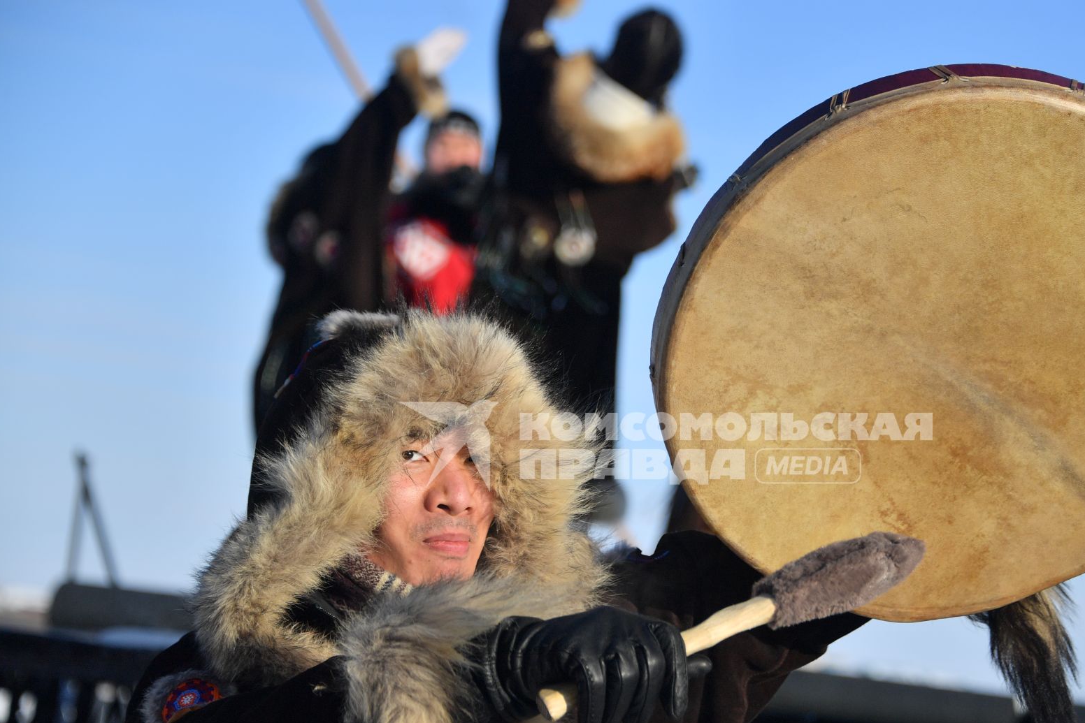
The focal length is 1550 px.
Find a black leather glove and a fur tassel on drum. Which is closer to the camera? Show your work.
Black leather glove: at (589, 662), depth ≈ 96.0 cm
Fur tassel on drum: at (1037, 661), depth ≈ 134.6 cm
Depths: 96.0 < 134.6
Closer: black leather glove
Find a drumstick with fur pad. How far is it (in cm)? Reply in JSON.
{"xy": [793, 596], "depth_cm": 113.4}
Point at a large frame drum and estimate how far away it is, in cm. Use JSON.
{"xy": [957, 330], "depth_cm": 125.1}
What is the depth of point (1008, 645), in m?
1.354
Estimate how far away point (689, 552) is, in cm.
140.1
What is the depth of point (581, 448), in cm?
142.2
